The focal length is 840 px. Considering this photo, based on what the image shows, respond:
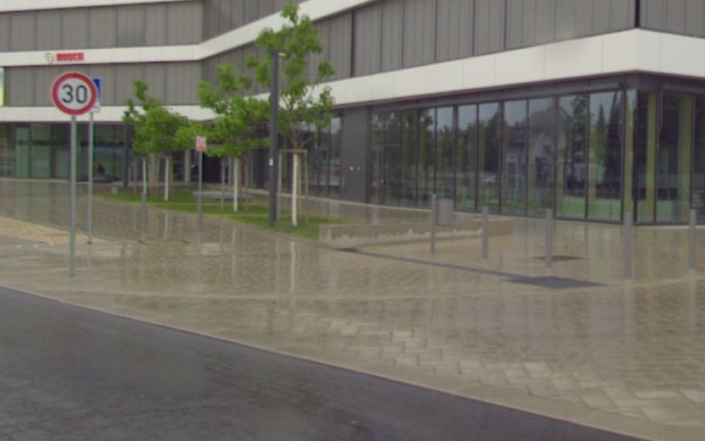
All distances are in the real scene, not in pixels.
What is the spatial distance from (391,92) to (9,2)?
48.0 m

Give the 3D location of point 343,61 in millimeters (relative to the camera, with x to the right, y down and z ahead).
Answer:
(-373, -7214, 39564)

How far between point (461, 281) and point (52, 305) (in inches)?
203

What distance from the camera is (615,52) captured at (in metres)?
22.1

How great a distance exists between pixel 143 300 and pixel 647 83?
53.8ft

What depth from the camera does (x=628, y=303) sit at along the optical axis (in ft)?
37.5

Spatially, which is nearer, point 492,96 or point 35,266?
point 35,266

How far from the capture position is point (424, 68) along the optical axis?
32.5m

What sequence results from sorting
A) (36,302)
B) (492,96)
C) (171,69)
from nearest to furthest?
(36,302) < (492,96) < (171,69)

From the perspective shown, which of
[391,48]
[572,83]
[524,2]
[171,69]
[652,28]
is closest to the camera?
[652,28]

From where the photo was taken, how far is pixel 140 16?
64732 millimetres

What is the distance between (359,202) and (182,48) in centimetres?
2808

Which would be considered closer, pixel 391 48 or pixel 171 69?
pixel 391 48

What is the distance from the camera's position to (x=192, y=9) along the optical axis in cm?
6222

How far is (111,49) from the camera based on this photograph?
6588cm

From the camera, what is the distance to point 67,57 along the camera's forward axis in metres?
68.3

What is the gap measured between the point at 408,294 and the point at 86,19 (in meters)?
62.3

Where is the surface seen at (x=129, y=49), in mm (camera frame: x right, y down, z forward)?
(-16216, -12394, 65240)

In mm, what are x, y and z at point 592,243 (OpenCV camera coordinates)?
(5528, 539, 18968)

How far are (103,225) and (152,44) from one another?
39.8 m

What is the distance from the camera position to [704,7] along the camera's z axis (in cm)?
2286

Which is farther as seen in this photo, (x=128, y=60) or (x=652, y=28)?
(x=128, y=60)

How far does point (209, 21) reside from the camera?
60294mm
